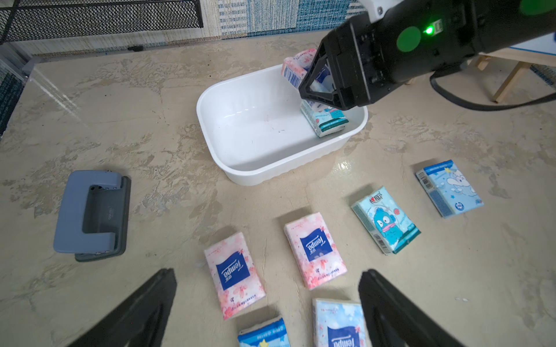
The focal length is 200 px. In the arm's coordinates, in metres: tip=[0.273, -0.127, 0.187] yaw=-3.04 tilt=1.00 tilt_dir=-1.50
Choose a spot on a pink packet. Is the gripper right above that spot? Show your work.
Pink packet: pixel (240, 289)
Going straight down, the gripper lands at: (262, 284)
Gap right in the image ≈ -0.024 m
Gap up in the image ≈ -0.005 m
Image right, in the arm's axes = (cos(yaw), sin(yaw)) = (cos(-3.04), sin(-3.04)) = (-0.995, -0.101)
Image up, in the arm's axes = (-sin(yaw), cos(yaw)) = (0.101, -0.995)
Move = gap right × image right + gap up × image up = -0.024 × (-0.995, -0.101) + (-0.005) × (0.101, -0.995) = (0.023, 0.007) m
Goal = tip + move = (0.273, -0.127) + (0.023, 0.007) = (0.296, -0.120) m
Length of the move = √(0.023² + 0.007²) = 0.024 m
Lined up (within 0.02 m)? 0.024 ≥ 0.02, so no
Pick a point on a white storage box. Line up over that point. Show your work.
White storage box: pixel (261, 139)
Going straight down, the gripper lands at: (262, 284)
Gap right in the image ≈ -0.004 m
Gap up in the image ≈ 0.205 m
Image right, in the arm's axes = (cos(yaw), sin(yaw)) = (cos(-3.04), sin(-3.04)) = (-0.995, -0.101)
Image up, in the arm's axes = (-sin(yaw), cos(yaw)) = (0.101, -0.995)
Move = gap right × image right + gap up × image up = -0.004 × (-0.995, -0.101) + 0.205 × (0.101, -0.995) = (0.025, -0.204) m
Goal = tip + move = (0.273, -0.127) + (0.025, -0.204) = (0.298, -0.331) m
Length of the move = √(0.025² + (-0.204)²) = 0.206 m
Lined up to begin with (within 0.02 m)? 0.206 ≥ 0.02, so no
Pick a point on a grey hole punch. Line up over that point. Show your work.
Grey hole punch: pixel (91, 225)
Going straight down, the gripper lands at: (262, 284)
Gap right in the image ≈ -0.224 m
Gap up in the image ≈ 0.063 m
Image right, in the arm's axes = (cos(yaw), sin(yaw)) = (cos(-3.04), sin(-3.04)) = (-0.995, -0.101)
Image up, in the arm's axes = (-sin(yaw), cos(yaw)) = (0.101, -0.995)
Move = gap right × image right + gap up × image up = -0.224 × (-0.995, -0.101) + 0.063 × (0.101, -0.995) = (0.229, -0.040) m
Goal = tip + move = (0.273, -0.127) + (0.229, -0.040) = (0.502, -0.167) m
Length of the move = √(0.229² + (-0.040)²) = 0.232 m
Lined up to begin with (within 0.02 m)? 0.232 ≥ 0.02, so no
